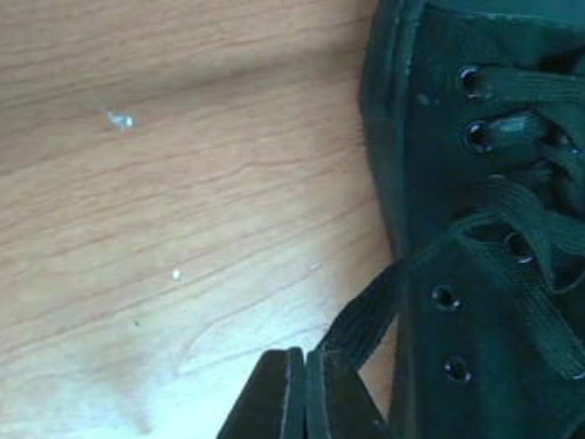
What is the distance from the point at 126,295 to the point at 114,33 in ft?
0.26

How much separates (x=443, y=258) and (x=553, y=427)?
53mm

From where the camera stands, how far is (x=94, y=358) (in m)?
0.20

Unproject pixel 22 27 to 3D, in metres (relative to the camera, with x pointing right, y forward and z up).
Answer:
(-0.079, 0.189, 0.056)

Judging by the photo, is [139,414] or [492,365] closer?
[492,365]

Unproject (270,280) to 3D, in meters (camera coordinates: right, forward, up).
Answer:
(-0.007, 0.218, -0.019)

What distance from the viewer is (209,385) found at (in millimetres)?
215

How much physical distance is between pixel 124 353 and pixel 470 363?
102 millimetres

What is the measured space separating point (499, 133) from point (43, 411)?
0.508 ft

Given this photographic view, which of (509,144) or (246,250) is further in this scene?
(246,250)

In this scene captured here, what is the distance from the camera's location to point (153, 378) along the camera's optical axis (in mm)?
209

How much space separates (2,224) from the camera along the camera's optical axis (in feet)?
0.63

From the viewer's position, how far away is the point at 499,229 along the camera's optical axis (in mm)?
188

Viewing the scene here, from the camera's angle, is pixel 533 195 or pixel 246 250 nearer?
pixel 533 195

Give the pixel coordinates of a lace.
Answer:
[363, 316]

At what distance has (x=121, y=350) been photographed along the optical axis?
20.6 centimetres

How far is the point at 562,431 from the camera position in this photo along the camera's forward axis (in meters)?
0.18

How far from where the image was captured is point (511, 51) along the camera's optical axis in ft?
0.61
